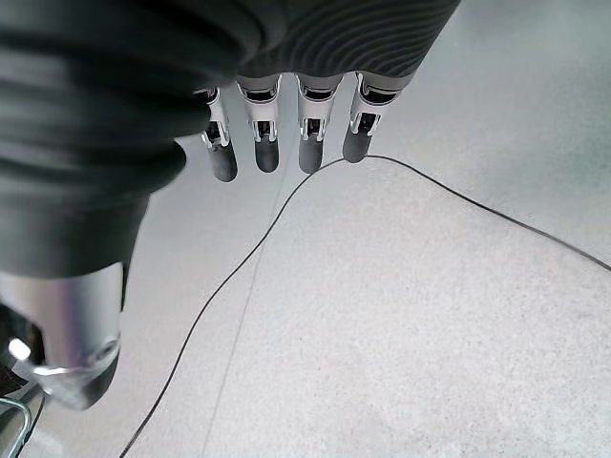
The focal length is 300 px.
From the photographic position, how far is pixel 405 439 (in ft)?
1.438

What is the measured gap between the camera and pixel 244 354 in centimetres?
59.9

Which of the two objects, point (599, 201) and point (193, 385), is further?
point (193, 385)

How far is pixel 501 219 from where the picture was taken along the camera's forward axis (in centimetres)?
52.5

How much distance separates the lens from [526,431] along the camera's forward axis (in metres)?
0.384

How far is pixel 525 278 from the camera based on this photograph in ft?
1.549

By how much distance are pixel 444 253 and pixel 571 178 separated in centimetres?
24.5

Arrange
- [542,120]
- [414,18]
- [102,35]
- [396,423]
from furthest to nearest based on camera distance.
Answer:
[542,120] > [396,423] > [414,18] > [102,35]

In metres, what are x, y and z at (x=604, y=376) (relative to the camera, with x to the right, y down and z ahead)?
(0.401, 0.170, 0.376)

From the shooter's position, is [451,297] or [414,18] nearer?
[414,18]

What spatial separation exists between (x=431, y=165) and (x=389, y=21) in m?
0.638

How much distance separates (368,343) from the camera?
0.517 m

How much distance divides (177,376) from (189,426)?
10.6 cm

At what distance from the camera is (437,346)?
47.6 cm

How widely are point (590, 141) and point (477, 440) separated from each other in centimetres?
54.2

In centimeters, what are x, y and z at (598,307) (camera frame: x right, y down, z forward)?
(43.2, 9.0, 41.9)

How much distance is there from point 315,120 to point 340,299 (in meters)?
0.460

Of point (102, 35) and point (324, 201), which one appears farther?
point (324, 201)

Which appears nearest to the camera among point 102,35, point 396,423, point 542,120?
point 102,35

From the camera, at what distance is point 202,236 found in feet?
2.686

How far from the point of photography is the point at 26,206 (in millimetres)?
39

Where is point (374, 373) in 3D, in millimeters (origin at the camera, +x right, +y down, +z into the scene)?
(138, 213, 493)

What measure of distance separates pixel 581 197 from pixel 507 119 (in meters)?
0.220
